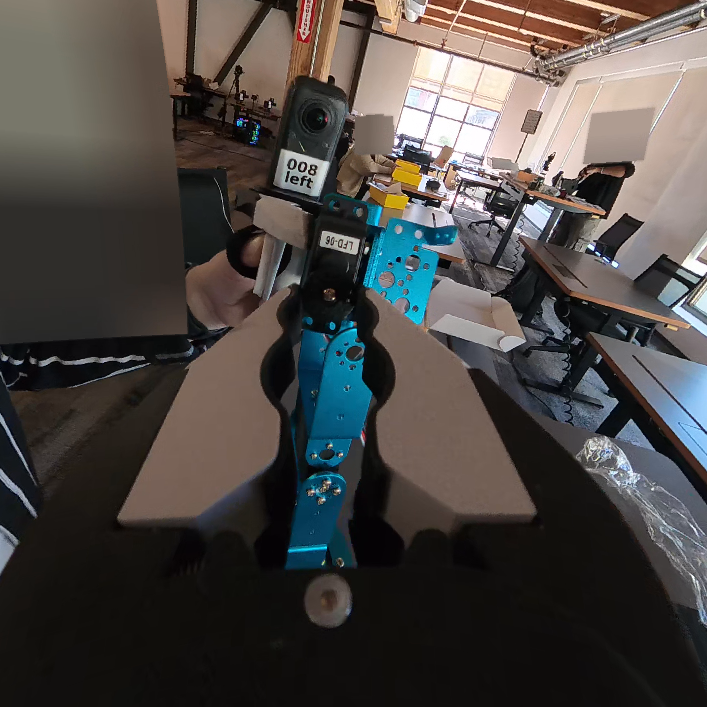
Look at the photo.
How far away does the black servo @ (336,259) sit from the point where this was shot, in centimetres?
15.2cm
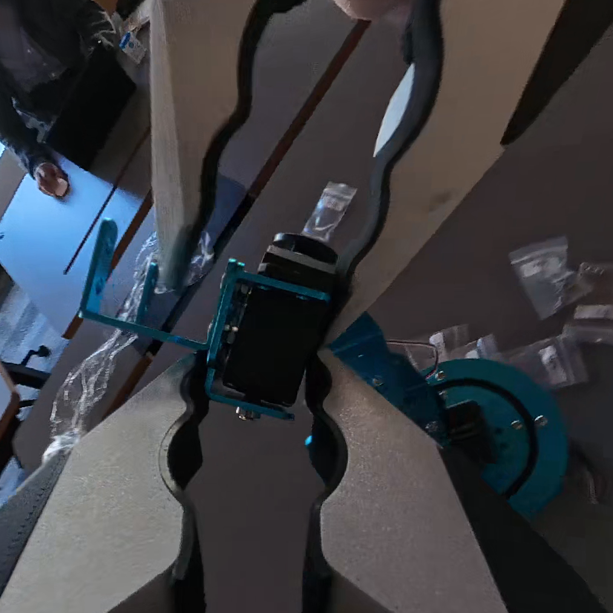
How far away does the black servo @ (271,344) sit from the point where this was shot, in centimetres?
12.1cm
